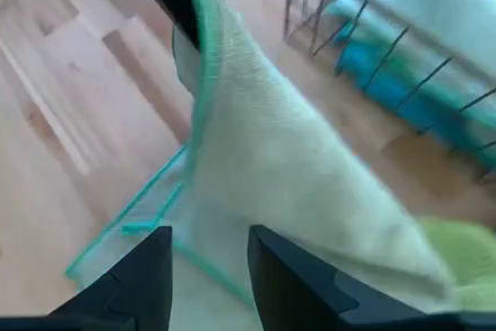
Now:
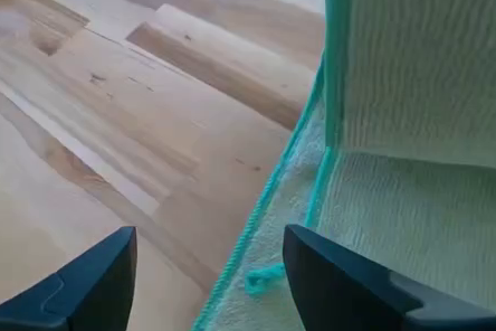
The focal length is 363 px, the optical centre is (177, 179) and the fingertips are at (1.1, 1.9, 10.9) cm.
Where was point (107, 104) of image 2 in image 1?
[76, 91]
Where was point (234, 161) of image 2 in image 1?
[141, 155]
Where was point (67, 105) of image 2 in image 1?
[49, 82]
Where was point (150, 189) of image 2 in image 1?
[89, 160]
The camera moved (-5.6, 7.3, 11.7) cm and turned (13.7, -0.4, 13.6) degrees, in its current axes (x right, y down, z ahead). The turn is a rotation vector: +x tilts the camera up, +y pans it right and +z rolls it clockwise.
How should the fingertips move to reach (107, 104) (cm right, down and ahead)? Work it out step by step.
Same point in image 1: (76, 91)
Lens distortion: small
With the camera's turn undone = (76, 91) rotated by (-13.7, 0.4, -13.6) degrees = (73, 204)
Parallax in y = 204 - 104 = 100 px
Pixels from centre = 204 - 179 = 25 px
Depth = (focal length * move down - pixels from centre * move ahead) / parallax = (363 * 7.3 - 25 * 11.7) / 100 = (2649.9 - 292.5) / 100 = 2357.4 / 100 = 23.6 cm
Right of the camera = (x - centre x) * depth / focal length = (107 - 177) * 23.6 / 363 = -4.6 cm
Down from the camera = (y - centre y) * depth / focal length = (104 - 179) * 23.6 / 363 = -4.9 cm
From the fingertips = (right, down, depth) - fingertips = (-4.6, -4.9, 23.6) - (1.1, 1.9, 10.9) = (-5.7, -6.8, 12.7) cm
Between the fingers? no
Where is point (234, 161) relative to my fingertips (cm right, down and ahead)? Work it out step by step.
Same point in image 1: (141, 155)
Lens distortion: small
With the camera's turn undone = (141, 155) rotated by (-13.7, 0.4, -13.6) degrees = (149, 251)
Parallax in y = 251 - 161 = 90 px
Pixels from centre = 251 - 179 = 72 px
Depth = (focal length * move down - pixels from centre * move ahead) / parallax = (363 * 7.3 - 72 * 11.7) / 90 = (2649.9 - 842.4) / 90 = 1807.5 / 90 = 20.1 cm
Right of the camera = (x - centre x) * depth / focal length = (234 - 177) * 20.1 / 363 = 3.2 cm
Down from the camera = (y - centre y) * depth / focal length = (161 - 179) * 20.1 / 363 = -1.0 cm
From the fingertips = (right, down, depth) - fingertips = (3.2, -1.0, 20.1) - (1.1, 1.9, 10.9) = (2.1, -2.9, 9.2) cm
Between the fingers? no
